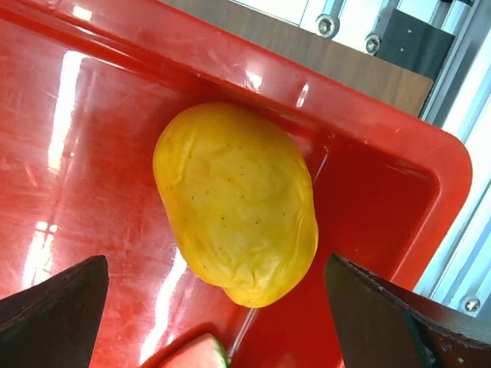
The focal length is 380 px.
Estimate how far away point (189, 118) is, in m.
0.152
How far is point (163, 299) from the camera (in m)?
0.215
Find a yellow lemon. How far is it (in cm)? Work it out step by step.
Position in the image: (233, 180)
Opposite edges: (203, 104), (277, 300)
Apparent size = √((277 − 203)² + (300 − 104)²) = 210 px
Actual size ≈ 8.6 cm
Distance = focal length × actual size / apparent size = 380 × 8.6 / 210 = 15.6 cm
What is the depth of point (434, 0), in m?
0.199
